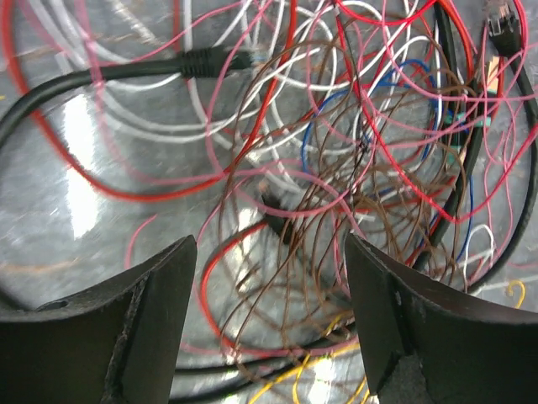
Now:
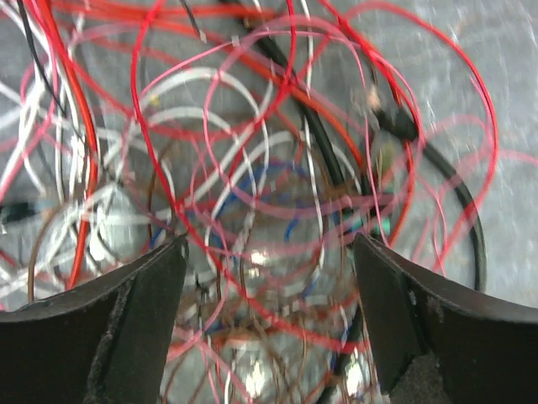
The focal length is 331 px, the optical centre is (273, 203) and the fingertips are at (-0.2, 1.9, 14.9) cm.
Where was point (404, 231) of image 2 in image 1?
[486, 139]
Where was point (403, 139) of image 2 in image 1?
[502, 53]
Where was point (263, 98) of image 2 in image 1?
[413, 3]
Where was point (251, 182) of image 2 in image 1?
[392, 73]
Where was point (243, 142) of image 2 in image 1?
[393, 39]
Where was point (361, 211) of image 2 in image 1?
[467, 112]
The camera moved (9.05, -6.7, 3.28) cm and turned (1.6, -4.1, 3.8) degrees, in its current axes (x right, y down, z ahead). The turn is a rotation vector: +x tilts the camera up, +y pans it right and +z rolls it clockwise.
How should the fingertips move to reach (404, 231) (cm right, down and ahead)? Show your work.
In image 1: (486, 139)
Lens distortion: small
With the camera's turn undone = (486, 139) rotated by (-1.6, 4.1, -3.8) degrees = (515, 130)
Shift in x = 515 − 404 = 111 px
Pixels from centre = 515 − 273 = 242 px
Depth = (focal length × move right − pixels from centre × move ahead) ÷ shift = (331 × 9.05 − 242 × 3.28) ÷ 111 = (2995.55 − 793.76) ÷ 111 = 2201.79 ÷ 111 = 19.8 cm
Right of the camera = (x − centre x) × depth ÷ focal length = (404 − 273) × 19.8 ÷ 331 = 7.8 cm
Down from the camera = (y − centre y) × depth ÷ focal length = (231 − 203) × 19.8 ÷ 331 = 1.7 cm
Offset = (right, down, depth) − fingertips = (7.8, 1.7, 19.8) − (-0.2, 1.9, 14.9) = (8.0, -0.2, 4.9) cm
Between the fingers? no
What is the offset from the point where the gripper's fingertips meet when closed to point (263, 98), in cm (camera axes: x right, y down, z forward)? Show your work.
In image 1: (413, 3)
Lens distortion: small
With the camera's turn undone = (413, 3) rotated by (-1.6, 4.1, -3.8) degrees = (425, 0)
Shift in x = 425 − 263 = 162 px
Pixels from centre = 425 − 273 = 152 px
Depth = (focal length × move right − pixels from centre × move ahead) ÷ shift = (331 × 9.05 − 152 × 3.28) ÷ 162 = (2995.55 − 498.56) ÷ 162 = 2496.99 ÷ 162 = 15.4 cm
Right of the camera = (x − centre x) × depth ÷ focal length = (263 − 273) × 15.4 ÷ 331 = -0.5 cm
Down from the camera = (y − centre y) × depth ÷ focal length = (98 − 203) × 15.4 ÷ 331 = -4.9 cm
Offset = (right, down, depth) − fingertips = (-0.5, -4.9, 15.4) − (-0.2, 1.9, 14.9) = (-0.3, -6.8, 0.5) cm
Between the fingers? no
